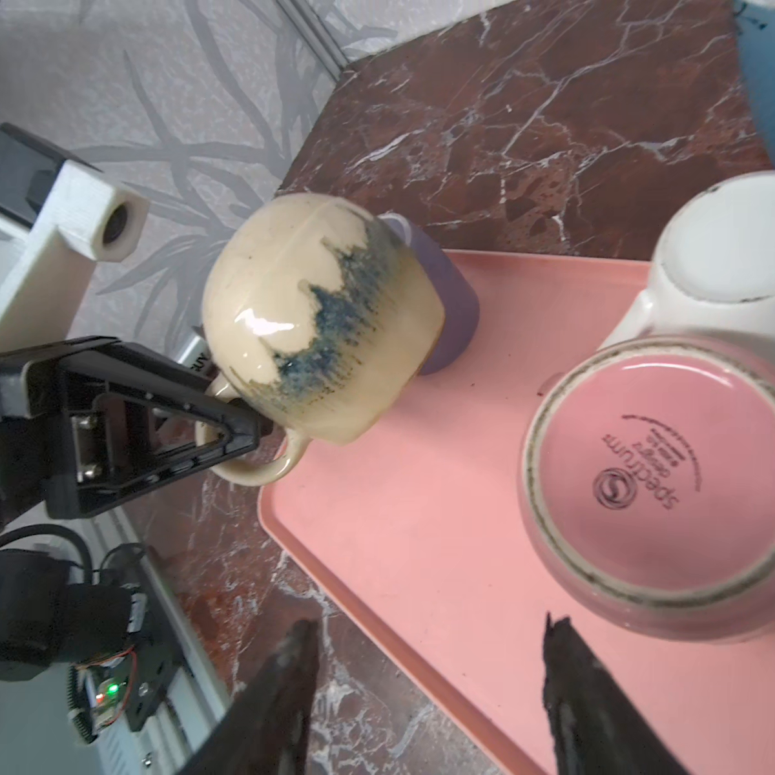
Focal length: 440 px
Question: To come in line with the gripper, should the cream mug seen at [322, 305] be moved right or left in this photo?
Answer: Right.

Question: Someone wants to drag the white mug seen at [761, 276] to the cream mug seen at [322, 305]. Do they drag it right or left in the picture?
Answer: Left.

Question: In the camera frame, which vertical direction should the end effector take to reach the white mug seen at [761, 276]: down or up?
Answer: Up.

